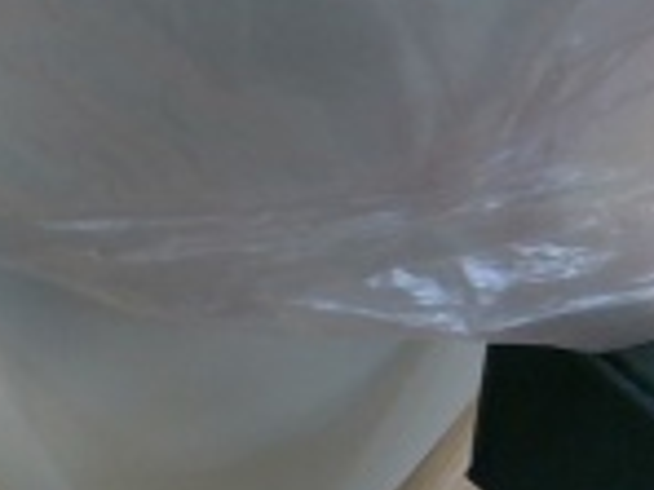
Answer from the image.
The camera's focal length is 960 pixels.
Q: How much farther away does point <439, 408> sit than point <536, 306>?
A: 5.6 centimeters
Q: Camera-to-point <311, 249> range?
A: 7.7 centimeters
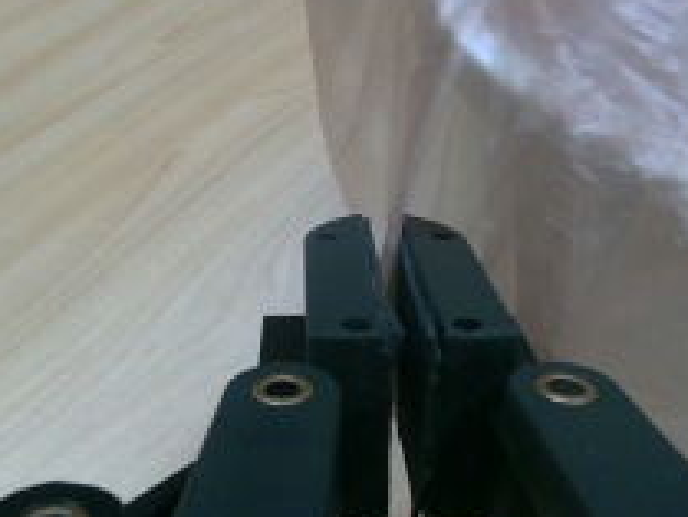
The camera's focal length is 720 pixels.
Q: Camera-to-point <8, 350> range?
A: 24.2 centimeters
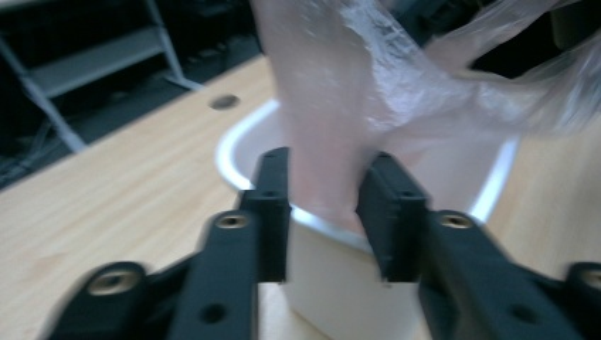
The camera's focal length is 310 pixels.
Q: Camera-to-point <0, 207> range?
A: 38.0 centimeters
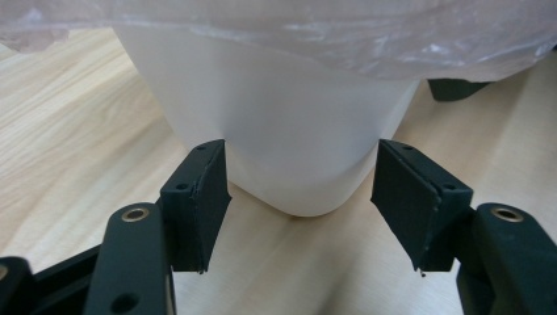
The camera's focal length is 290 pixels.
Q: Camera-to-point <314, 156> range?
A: 10.7 centimeters
